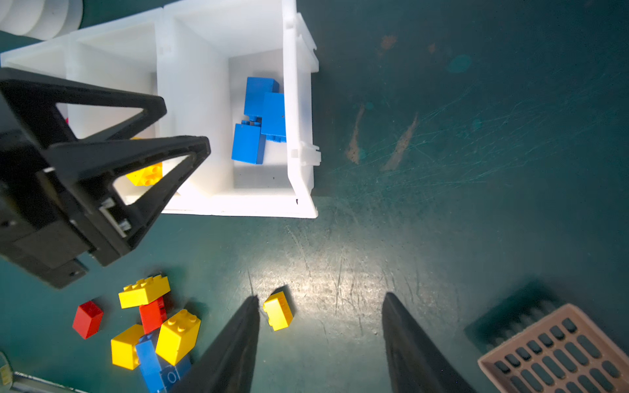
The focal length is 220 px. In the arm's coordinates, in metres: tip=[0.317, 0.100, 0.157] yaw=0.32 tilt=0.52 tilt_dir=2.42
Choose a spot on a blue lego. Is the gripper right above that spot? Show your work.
Blue lego: pixel (247, 150)
Going straight down, the gripper lands at: (350, 229)
Offset right in the image ≈ -0.111 m
Offset up in the image ≈ 0.080 m
Image right, in the arm's axes = (cos(yaw), sin(yaw)) = (cos(0.32), sin(0.32)) = (0.949, 0.315)
Image up, in the arm's axes = (-sin(yaw), cos(yaw)) = (-0.315, 0.949)
Move = offset right · image right + offset up · image up = -0.111 · (0.949, 0.315) + 0.080 · (-0.315, 0.949) = (-0.131, 0.041) m
Goal = tip + move = (0.317, 0.100) + (-0.131, 0.041) = (0.186, 0.141) m
Distance to move = √((-0.131)² + 0.041²) = 0.137 m
Lined up (within 0.02 m)? 0.137 ≥ 0.02, so no
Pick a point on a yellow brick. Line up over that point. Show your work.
Yellow brick: pixel (125, 359)
Going straight down, the gripper lands at: (350, 229)
Offset right in the image ≈ -0.292 m
Offset up in the image ≈ -0.172 m
Image right, in the arm's axes = (cos(yaw), sin(yaw)) = (cos(0.32), sin(0.32)) = (0.949, 0.315)
Image up, in the arm's axes = (-sin(yaw), cos(yaw)) = (-0.315, 0.949)
Move = offset right · image right + offset up · image up = -0.292 · (0.949, 0.315) + (-0.172) · (-0.315, 0.949) = (-0.223, -0.255) m
Goal = tip + move = (0.317, 0.100) + (-0.223, -0.255) = (0.094, -0.155) m
Distance to move = √((-0.223)² + (-0.255)²) = 0.339 m
Lined up before moving (within 0.02 m)? 0.339 ≥ 0.02, so no
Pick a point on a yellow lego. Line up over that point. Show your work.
Yellow lego: pixel (180, 329)
Going straight down, the gripper lands at: (350, 229)
Offset right in the image ≈ -0.205 m
Offset up in the image ≈ -0.123 m
Image right, in the arm's axes = (cos(yaw), sin(yaw)) = (cos(0.32), sin(0.32)) = (0.949, 0.315)
Image up, in the arm's axes = (-sin(yaw), cos(yaw)) = (-0.315, 0.949)
Move = offset right · image right + offset up · image up = -0.205 · (0.949, 0.315) + (-0.123) · (-0.315, 0.949) = (-0.156, -0.181) m
Goal = tip + move = (0.317, 0.100) + (-0.156, -0.181) = (0.161, -0.081) m
Distance to move = √((-0.156)² + (-0.181)²) = 0.239 m
Lined up before moving (within 0.02 m)? 0.239 ≥ 0.02, so no
